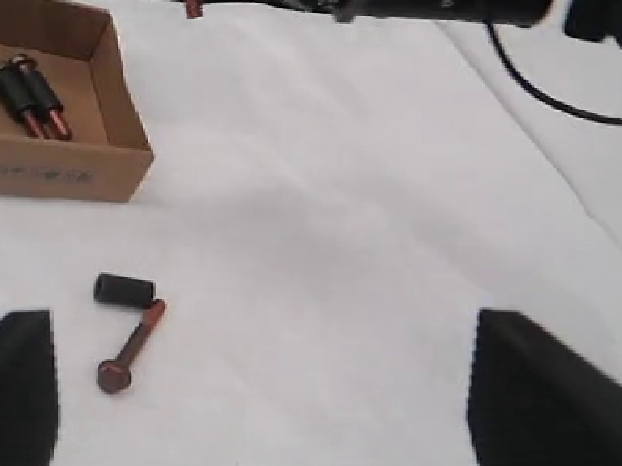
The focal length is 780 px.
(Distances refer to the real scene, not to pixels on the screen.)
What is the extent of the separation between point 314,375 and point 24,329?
419mm

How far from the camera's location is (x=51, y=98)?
50.7 cm

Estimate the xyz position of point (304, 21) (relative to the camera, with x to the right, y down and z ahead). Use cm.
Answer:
(-0.6, -22.1, 79.6)

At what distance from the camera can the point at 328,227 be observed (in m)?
0.614

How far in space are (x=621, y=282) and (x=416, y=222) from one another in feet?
0.831

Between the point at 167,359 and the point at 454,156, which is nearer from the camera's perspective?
the point at 167,359

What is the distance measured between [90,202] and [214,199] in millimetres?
99

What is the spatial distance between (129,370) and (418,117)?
0.456m

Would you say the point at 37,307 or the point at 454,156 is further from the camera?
the point at 454,156

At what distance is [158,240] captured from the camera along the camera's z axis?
51.0 cm

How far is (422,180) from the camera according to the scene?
2.386 ft

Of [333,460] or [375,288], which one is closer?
[333,460]

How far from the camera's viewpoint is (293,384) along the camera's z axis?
19.72 inches

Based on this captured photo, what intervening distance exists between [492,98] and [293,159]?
36.2cm

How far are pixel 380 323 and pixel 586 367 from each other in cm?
48.3

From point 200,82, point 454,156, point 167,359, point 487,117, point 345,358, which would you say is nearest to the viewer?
point 167,359

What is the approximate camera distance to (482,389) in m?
0.118

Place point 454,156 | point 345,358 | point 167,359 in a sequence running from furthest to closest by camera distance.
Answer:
point 454,156, point 345,358, point 167,359

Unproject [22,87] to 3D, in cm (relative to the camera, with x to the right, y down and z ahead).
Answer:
(-19.1, -9.6, 49.9)

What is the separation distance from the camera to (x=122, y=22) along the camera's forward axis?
0.629 m

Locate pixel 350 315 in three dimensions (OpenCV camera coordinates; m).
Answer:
(0.028, 0.058, 0.566)

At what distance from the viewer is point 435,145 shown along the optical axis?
0.780m

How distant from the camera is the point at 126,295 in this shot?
1.491 ft
